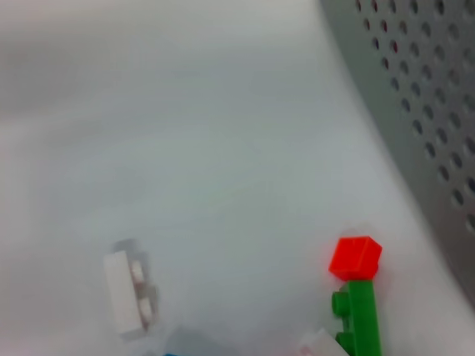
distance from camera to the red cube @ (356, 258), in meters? 0.201 m
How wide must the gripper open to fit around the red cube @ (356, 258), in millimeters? 18 mm
